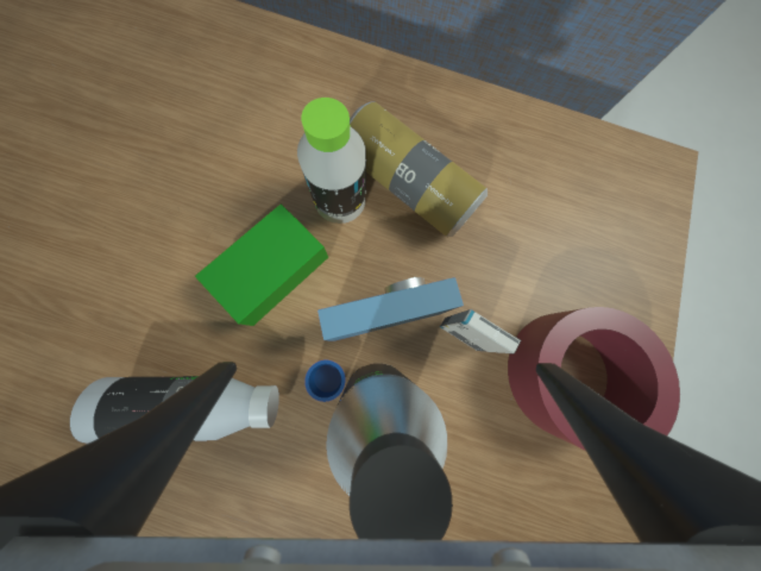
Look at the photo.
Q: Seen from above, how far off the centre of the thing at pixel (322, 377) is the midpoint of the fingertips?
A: 1.7 inches
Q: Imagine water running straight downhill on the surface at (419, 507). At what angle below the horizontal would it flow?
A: 0°
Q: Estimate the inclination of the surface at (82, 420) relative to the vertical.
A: 82°
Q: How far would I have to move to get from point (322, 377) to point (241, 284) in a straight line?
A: 4.0 inches
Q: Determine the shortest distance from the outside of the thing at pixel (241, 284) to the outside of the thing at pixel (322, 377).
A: 2.5 inches
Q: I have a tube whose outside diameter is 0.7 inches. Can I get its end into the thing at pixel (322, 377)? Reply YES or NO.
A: YES
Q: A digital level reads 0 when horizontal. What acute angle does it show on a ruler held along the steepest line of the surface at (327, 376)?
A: 0°
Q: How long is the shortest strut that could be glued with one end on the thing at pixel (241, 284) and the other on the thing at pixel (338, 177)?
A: 0.9 inches
